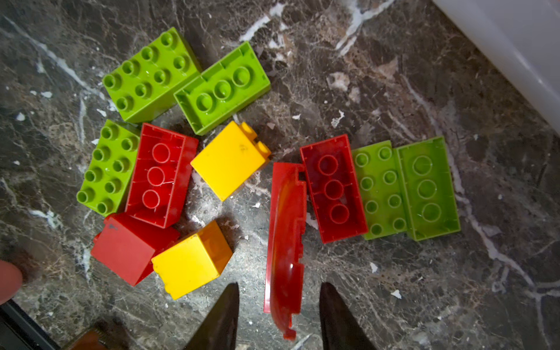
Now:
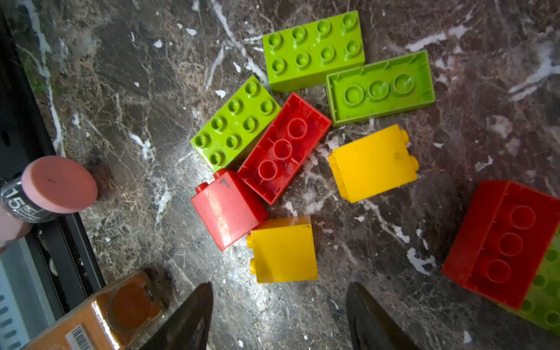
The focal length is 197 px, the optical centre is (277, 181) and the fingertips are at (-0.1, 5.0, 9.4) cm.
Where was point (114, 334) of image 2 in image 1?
out of view
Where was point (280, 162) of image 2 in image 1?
[158, 188]
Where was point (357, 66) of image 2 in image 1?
[196, 76]
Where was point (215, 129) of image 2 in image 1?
[91, 182]
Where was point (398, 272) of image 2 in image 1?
[303, 237]
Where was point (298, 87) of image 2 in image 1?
[161, 111]
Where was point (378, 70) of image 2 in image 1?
[219, 71]
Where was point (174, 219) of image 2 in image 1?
[102, 271]
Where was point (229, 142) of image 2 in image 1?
[110, 187]
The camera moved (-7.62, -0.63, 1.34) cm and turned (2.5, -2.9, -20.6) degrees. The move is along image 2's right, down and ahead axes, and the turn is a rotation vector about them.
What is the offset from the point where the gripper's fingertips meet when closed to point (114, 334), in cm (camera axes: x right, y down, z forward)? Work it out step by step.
Same point in image 1: out of view, so can't triangulate
Depth by eye ≈ 12.8 cm
Right of the camera ≈ -10.7 cm
Down from the camera ≈ 9.3 cm
Offset = (right, down, depth) - fingertips = (-10.7, 9.3, 12.8) - (-0.1, 5.0, 9.4) = (-10.6, 4.3, 3.4) cm
Between the fingers? no
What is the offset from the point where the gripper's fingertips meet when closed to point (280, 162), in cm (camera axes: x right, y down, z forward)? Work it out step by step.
Same point in image 1: (158, 188)
Lens distortion: small
Corrected for the turn = (158, 188) rotated by (-2.5, 2.9, 20.6) degrees = (175, 157)
Disparity in x = 175 - 280 = -105 px
Pixels from centre = 175 - 277 = -102 px
Depth = (focal length * move right - pixels from centre * move ahead) / disparity = (197 * (-7.62) - (-102) * 1.34) / (-105) = (-1501.14 - (-136.68)) / (-105) = -1364.46 / (-105) = 13.0 cm
Right of the camera = (x - centre x) * depth / focal length = (280 - 277) * 13.0 / 197 = 0.2 cm
Down from the camera = (y - centre y) * depth / focal length = (162 - 181) * 13.0 / 197 = -1.3 cm
Offset = (right, down, depth) - fingertips = (0.2, -1.3, 13.0) - (-0.1, 5.0, 9.4) = (0.3, -6.3, 3.6) cm
Between the fingers? no
